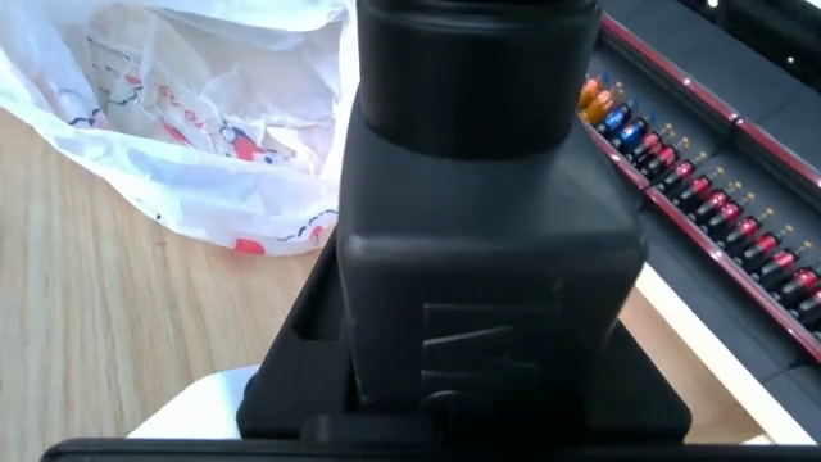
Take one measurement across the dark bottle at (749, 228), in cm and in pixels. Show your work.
True span ≈ 23.1 cm
Endpoints: (725, 249), (771, 210)
Span in the image = √((771 − 725)² + (249 − 210)²) = 60 px
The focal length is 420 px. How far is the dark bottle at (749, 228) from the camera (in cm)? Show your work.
Distance = focal length × true span ÷ span in the image = 420 × 23.1 ÷ 60 = 161.7 cm
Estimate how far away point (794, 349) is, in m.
1.515
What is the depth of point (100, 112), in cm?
23.6
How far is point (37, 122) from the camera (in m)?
0.187
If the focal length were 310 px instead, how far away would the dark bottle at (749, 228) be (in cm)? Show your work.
Distance = focal length × true span ÷ span in the image = 310 × 23.1 ÷ 60 = 119.3 cm
